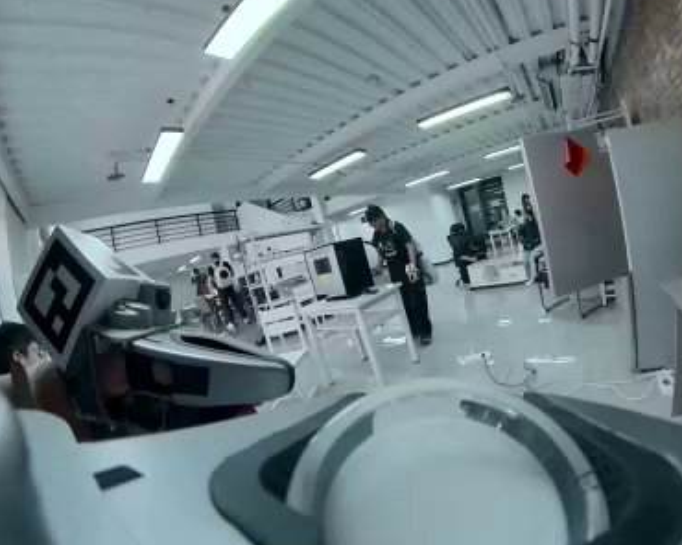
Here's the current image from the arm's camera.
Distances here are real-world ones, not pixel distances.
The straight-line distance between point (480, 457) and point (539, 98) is 4.82 metres.
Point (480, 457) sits 0.08 metres from the camera.
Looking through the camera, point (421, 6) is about 1.60 metres away.
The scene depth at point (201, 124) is 2.51 metres.
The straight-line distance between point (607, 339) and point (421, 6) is 3.04 metres.
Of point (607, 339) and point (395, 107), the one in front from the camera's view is point (607, 339).
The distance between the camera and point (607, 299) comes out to 1.96 metres.
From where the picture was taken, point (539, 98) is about 3.00 metres away.
